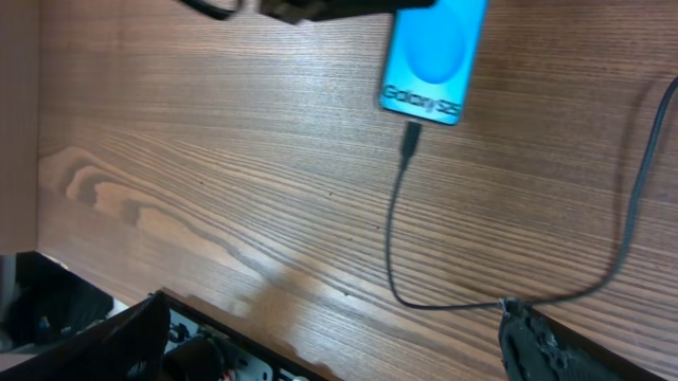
Depth to the spot at (617, 198), please. Give it in metres. Leave out the unit. Answer: 0.259
How far off is the spot at (512, 290) from the spot at (174, 209), in metres? Leave out the unit. Answer: 0.440
Camera-to-spot at (316, 217) range, in metres? Leave out the unit. Answer: 0.385
Guess how far the spot at (174, 209) is from the lens. Give it in metres. Leave out the unit. Answer: 0.497
Pick the farther one: the spot at (379, 159) or the spot at (503, 223). Answer: spot at (379, 159)
Which of these two is further from the camera: the spot at (238, 314), the spot at (512, 290)? Answer: spot at (238, 314)
